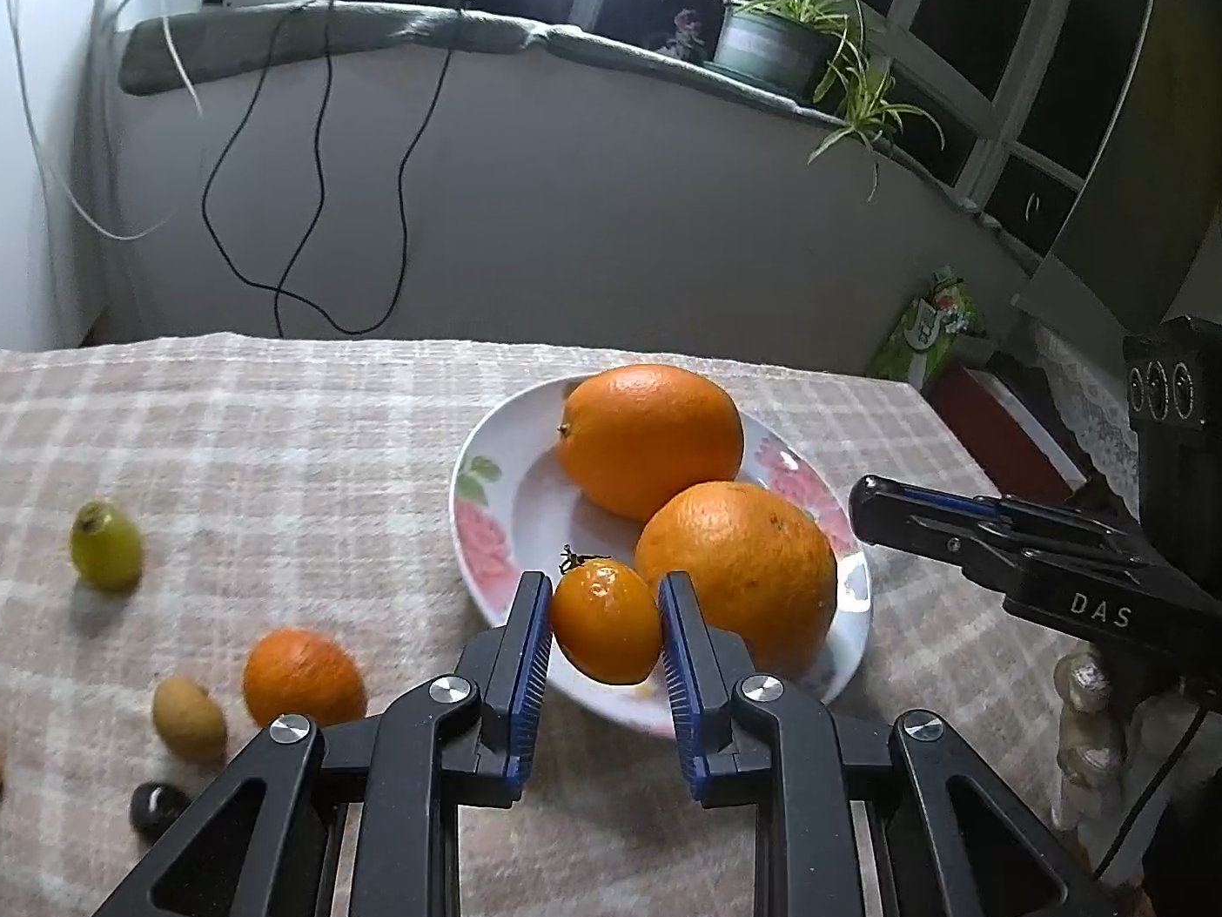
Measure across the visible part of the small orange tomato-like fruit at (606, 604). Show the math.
Actual size: about 2.8 cm
Endpoints: (606, 558), (606, 684)
Size in pixels = 684 - 558 = 126 px
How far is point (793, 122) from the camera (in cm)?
53.2
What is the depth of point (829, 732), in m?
0.067
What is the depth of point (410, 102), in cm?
39.7
